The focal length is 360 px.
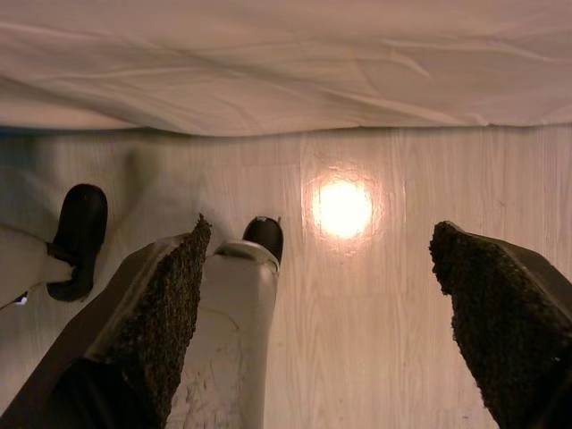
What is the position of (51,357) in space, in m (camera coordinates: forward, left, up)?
(0.062, 0.040, -0.025)

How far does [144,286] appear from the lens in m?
0.071

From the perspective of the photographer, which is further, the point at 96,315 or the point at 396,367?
the point at 396,367

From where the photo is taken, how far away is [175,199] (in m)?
0.631

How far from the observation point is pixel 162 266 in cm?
7.7

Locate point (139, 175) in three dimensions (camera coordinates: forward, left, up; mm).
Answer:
(626, 256, 62)

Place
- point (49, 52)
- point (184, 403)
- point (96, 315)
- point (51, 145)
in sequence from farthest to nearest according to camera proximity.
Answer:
point (51, 145), point (49, 52), point (184, 403), point (96, 315)

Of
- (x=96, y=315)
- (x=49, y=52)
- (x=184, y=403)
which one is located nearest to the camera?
(x=96, y=315)

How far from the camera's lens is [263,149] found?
628mm

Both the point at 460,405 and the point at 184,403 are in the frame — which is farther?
the point at 460,405

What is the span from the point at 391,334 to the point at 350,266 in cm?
15.3

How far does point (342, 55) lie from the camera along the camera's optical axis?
251 mm

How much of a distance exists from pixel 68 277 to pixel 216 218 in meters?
0.250

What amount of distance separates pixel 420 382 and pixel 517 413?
0.712 meters

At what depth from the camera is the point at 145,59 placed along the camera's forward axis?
0.800 feet

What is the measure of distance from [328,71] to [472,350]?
0.237m

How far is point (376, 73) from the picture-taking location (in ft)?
0.931

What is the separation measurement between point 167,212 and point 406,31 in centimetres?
51.2

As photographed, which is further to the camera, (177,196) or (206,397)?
(177,196)

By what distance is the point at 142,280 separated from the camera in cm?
7.2

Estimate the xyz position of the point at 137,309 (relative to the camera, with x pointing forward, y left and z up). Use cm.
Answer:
(6.5, 2.7, -1.8)

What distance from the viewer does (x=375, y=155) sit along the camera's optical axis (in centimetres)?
64.1

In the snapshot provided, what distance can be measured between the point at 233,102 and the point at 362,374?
56.8 cm
